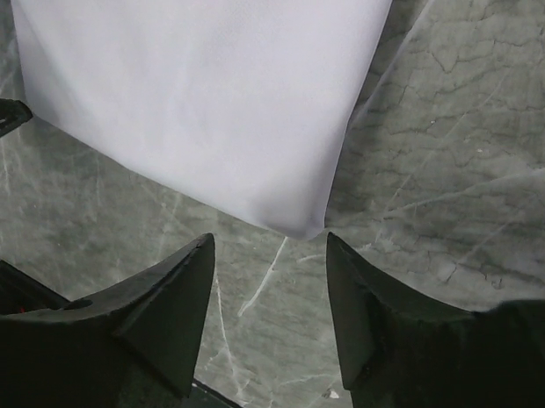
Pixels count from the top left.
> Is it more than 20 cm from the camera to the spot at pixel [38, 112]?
yep
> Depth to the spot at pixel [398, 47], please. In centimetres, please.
Close to 13.3 cm.
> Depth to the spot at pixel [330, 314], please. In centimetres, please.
I'd say 20.3 cm.
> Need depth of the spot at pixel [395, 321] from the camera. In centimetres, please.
Roughly 6.0 cm.
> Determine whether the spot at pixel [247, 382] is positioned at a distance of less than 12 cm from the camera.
nope
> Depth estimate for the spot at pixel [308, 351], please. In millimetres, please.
It's about 225 mm away.
